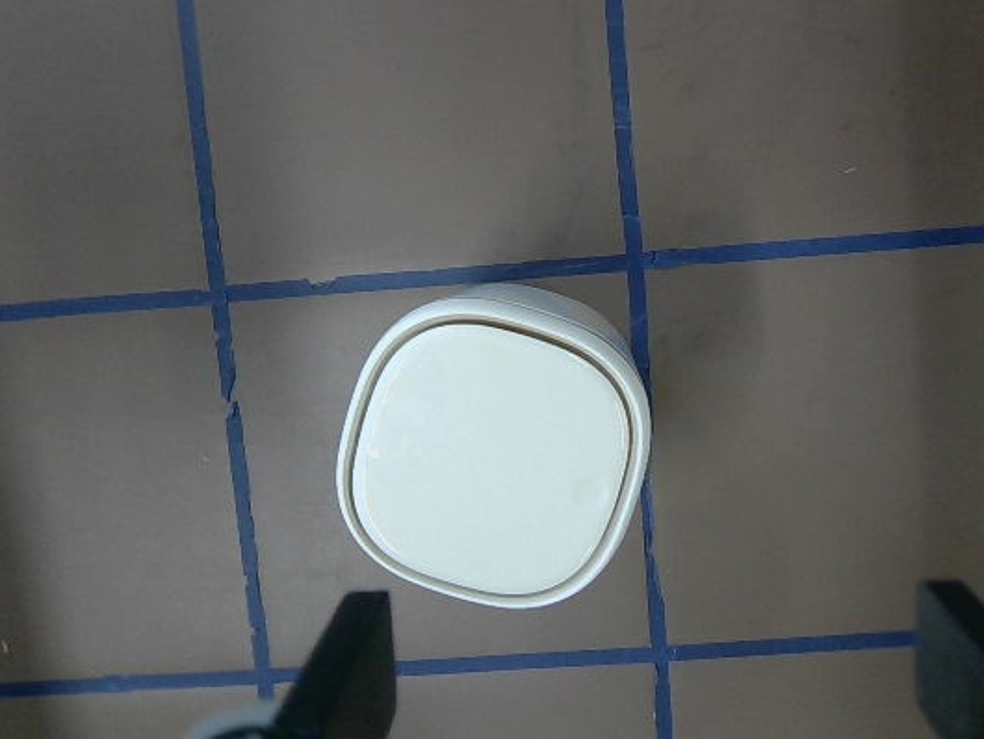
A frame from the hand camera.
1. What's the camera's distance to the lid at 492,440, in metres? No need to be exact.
About 0.37 metres
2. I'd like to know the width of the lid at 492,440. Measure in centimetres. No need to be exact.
About 13 centimetres
